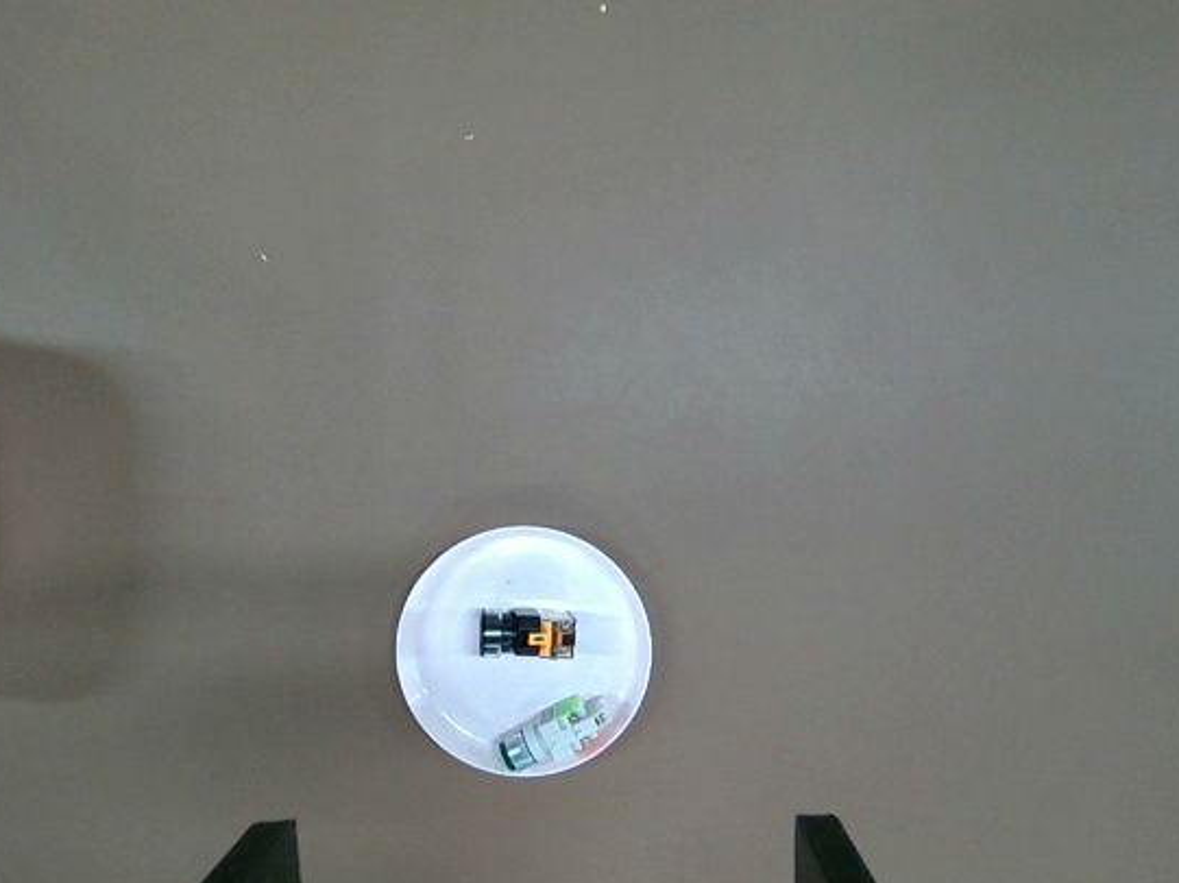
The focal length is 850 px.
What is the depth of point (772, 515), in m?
0.625
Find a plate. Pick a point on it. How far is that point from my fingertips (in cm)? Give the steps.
Where the fingertips would meet: at (546, 834), depth ≈ 16.4 cm
Plate: at (469, 698), depth ≈ 62.7 cm
Ahead = object depth - fingertip depth = 62.7 - 16.4 = 46.3 cm
Right of the fingertips ≈ -8.8 cm
Down from the fingertips ≈ 6.8 cm
Straight-line distance = √(ahead² + right² + down²) = √(46.3² + (-8.8)² + 6.8²) = 47.6 cm
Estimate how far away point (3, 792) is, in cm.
62.6
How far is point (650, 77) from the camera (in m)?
0.591
